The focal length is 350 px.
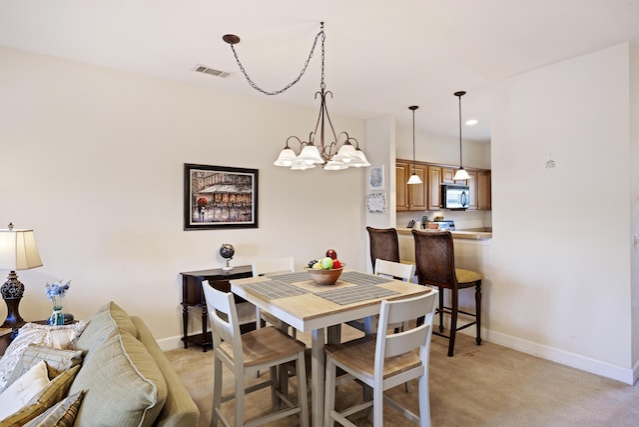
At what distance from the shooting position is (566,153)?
3031 mm

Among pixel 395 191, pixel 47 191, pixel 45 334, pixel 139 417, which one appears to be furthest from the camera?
pixel 395 191

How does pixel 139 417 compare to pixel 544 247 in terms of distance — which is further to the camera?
pixel 544 247

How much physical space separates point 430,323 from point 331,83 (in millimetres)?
2552

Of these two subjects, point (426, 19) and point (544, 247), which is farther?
point (544, 247)

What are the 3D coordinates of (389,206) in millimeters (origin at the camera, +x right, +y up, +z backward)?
(920, 91, -4578)

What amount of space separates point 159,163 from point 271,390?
7.40 ft

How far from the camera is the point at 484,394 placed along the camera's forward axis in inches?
99.6

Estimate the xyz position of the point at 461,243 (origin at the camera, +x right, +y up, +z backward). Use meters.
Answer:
(1.56, -0.33, -3.84)

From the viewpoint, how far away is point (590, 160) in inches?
114

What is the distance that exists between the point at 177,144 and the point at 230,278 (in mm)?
1405

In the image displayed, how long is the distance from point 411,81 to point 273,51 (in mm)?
1478

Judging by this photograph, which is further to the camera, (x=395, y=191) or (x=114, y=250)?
(x=395, y=191)

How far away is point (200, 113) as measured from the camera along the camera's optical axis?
3551mm

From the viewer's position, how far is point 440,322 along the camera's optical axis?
3.70 metres

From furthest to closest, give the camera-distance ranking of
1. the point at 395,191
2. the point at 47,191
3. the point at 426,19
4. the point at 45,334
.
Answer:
the point at 395,191, the point at 47,191, the point at 426,19, the point at 45,334

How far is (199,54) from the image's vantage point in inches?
113

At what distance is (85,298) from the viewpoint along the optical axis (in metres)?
2.99

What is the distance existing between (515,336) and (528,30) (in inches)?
105

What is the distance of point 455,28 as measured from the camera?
2.49 metres

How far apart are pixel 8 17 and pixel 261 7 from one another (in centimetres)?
169

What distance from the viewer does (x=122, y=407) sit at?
41.1 inches

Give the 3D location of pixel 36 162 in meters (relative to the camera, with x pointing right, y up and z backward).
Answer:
(-2.27, 0.41, -2.80)
